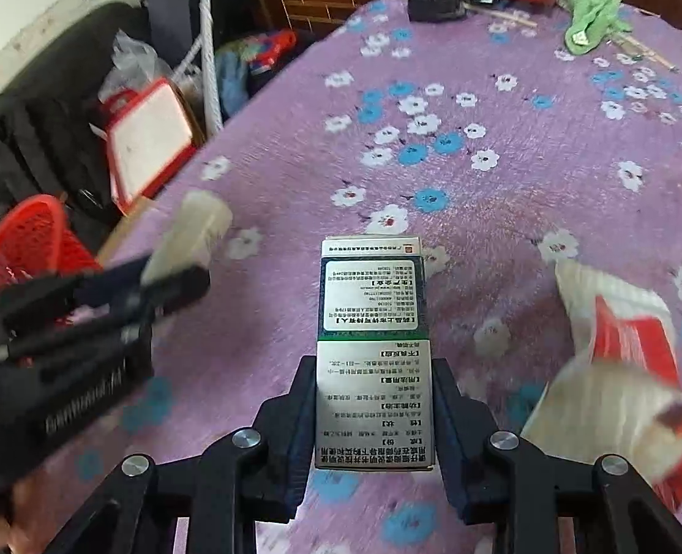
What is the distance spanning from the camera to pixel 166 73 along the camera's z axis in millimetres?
851

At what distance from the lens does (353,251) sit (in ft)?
0.41

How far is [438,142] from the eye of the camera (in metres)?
0.24

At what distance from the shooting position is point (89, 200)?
700 mm

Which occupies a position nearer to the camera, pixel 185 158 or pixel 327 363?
pixel 327 363

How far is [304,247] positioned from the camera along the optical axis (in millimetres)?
223

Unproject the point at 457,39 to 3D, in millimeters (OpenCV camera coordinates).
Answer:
(115, -245, 317)

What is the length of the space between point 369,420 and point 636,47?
48.0cm

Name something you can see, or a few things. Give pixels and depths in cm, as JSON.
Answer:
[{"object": "carton", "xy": [372, 332], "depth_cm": 11.1}, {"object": "bed", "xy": [501, 166], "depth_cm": 22.0}, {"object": "bottle", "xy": [198, 231], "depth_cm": 17.7}]

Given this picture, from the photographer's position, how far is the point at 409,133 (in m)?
0.25

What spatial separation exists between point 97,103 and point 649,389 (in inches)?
47.21

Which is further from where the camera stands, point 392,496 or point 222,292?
point 222,292

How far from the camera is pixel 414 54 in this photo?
313 mm

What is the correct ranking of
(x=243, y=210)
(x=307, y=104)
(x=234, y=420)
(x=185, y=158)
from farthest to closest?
(x=185, y=158), (x=307, y=104), (x=243, y=210), (x=234, y=420)

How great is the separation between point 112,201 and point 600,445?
90.5 centimetres

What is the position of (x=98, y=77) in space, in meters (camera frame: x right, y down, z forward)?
(-0.741, -0.586, 0.835)

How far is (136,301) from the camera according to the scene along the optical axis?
0.443 feet

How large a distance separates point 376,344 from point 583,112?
263 mm
